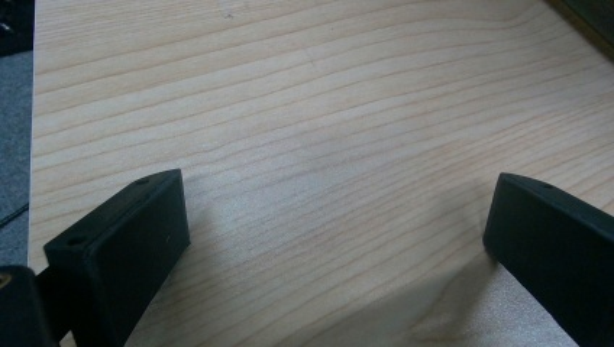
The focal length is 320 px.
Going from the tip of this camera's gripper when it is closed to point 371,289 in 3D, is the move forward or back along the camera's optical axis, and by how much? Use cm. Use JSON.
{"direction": "back", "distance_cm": 1.9}

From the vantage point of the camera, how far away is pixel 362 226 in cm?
10.2

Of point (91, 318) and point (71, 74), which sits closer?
point (91, 318)

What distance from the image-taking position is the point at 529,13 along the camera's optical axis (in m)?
0.142

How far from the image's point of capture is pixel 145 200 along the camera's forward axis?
0.071 m

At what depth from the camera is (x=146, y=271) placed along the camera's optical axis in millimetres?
71

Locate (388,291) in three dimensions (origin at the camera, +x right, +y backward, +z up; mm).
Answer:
(24, -94, -35)

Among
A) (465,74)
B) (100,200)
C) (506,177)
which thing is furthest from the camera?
(465,74)

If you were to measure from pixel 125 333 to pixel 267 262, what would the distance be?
42mm

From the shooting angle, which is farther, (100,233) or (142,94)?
(142,94)

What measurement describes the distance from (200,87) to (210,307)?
0.082 m

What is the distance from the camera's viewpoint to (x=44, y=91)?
12.4 cm

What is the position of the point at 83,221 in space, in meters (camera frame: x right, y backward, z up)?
(-0.045, -0.063, -0.010)

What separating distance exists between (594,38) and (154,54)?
190mm

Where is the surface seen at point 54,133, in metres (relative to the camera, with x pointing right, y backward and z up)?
(-0.094, -0.116, 0.015)

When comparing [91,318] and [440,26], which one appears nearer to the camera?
[91,318]

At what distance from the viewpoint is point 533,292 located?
0.074 m

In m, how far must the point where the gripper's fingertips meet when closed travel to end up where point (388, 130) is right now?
0.031

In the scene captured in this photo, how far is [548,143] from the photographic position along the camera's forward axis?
0.114 meters

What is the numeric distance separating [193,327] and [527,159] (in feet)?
0.405

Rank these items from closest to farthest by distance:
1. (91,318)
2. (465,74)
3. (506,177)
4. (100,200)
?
1. (91,318)
2. (506,177)
3. (100,200)
4. (465,74)

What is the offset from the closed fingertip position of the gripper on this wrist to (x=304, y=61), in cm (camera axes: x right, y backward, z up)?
(-1.1, -1.6, 5.4)

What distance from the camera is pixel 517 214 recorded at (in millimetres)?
77

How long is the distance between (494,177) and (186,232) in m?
0.105

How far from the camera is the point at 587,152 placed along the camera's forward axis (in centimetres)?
11.2

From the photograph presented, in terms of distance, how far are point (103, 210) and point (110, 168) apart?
5.1cm

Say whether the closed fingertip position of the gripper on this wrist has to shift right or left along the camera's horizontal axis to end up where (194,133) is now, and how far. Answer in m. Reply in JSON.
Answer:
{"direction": "left", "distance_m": 0.051}
